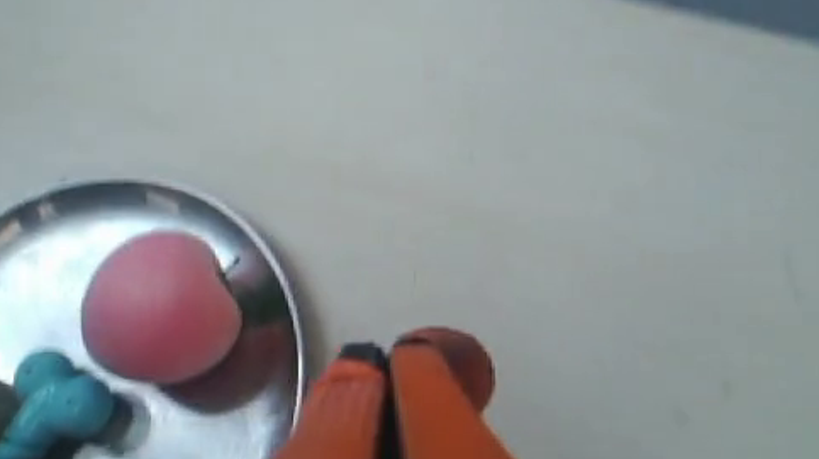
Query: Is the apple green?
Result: No, it's red.
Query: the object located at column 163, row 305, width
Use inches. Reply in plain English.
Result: I'd estimate 3.0 inches.
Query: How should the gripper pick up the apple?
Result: Close the jaws gently around its sides, since it is round and smooth and could roll away.
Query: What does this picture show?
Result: An orange gripper reaches over a pale table, next to a shiny metal plate holding a red apple and a teal knobbly object, with a rounded reddish-orange object by the gripper's tips.
